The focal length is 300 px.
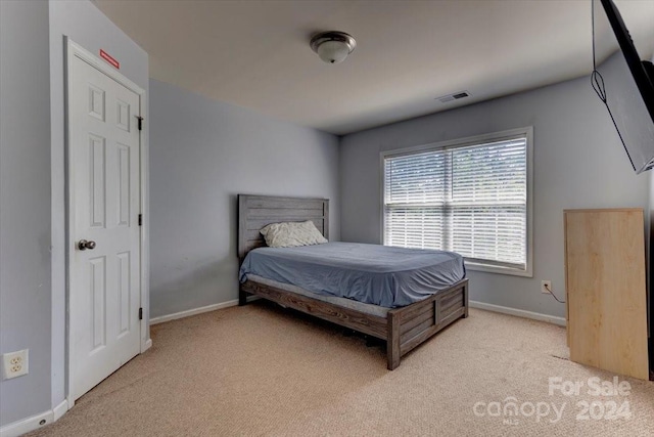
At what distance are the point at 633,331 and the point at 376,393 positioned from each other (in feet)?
5.90

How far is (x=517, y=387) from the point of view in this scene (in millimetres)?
1884

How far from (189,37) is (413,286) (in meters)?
2.54

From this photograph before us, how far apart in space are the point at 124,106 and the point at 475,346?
10.9 feet

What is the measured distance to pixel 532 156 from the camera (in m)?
3.12

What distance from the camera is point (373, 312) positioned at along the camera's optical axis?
2260 millimetres

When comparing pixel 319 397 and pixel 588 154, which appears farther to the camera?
pixel 588 154

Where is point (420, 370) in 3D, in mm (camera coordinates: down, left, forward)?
(1074, -660, 2090)

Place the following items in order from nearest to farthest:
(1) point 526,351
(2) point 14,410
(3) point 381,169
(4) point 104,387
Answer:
(2) point 14,410
(4) point 104,387
(1) point 526,351
(3) point 381,169

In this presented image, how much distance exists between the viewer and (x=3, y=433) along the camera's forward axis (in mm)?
1427

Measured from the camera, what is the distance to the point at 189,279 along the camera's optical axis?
326 centimetres

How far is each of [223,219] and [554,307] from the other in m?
3.69

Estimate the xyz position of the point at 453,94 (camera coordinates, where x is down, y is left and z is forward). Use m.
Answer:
(-1.36, -1.39, 3.26)

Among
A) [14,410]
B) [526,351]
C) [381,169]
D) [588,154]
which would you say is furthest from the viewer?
[381,169]

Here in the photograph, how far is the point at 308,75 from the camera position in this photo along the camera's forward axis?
9.21 ft

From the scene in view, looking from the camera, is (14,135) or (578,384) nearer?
(14,135)

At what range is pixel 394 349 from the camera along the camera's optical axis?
6.94ft

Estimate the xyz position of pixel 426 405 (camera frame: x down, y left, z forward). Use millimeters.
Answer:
(1077, -574, 1707)

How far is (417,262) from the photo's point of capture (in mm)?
2537

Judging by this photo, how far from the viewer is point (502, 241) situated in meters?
3.34

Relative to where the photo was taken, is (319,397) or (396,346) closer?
(319,397)

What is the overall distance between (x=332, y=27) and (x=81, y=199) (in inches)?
78.1

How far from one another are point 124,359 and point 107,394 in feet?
1.19
